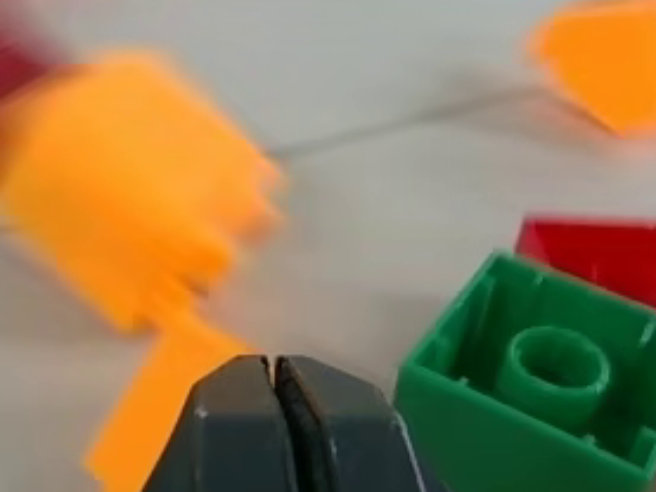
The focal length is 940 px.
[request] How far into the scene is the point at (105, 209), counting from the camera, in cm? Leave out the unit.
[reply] 17.3
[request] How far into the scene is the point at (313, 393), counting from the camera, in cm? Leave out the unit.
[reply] 7.9
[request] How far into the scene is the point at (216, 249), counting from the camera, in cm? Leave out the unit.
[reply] 17.3
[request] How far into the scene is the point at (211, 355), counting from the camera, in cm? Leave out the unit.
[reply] 15.2
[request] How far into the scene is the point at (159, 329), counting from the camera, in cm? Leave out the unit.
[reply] 17.4
